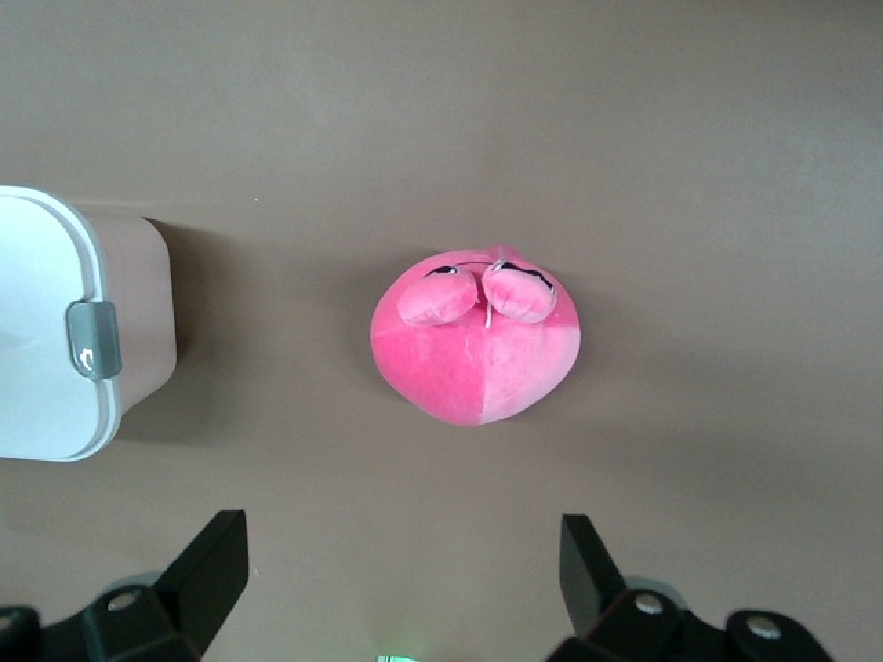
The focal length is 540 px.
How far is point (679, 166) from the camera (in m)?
0.495
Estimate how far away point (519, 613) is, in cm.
62.7
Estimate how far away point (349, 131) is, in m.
0.520
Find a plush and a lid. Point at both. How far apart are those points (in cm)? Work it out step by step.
Plush: at (476, 327), depth ≈ 41.4 cm
Lid: at (60, 338), depth ≈ 43.2 cm
Offset across the image ≈ 33.9 cm
Depth offset = 43.2 - 41.4 = 1.8 cm
Distance = sqrt(offset across the image^2 + depth offset^2) = sqrt(33.9^2 + 1.8^2) = 33.9 cm
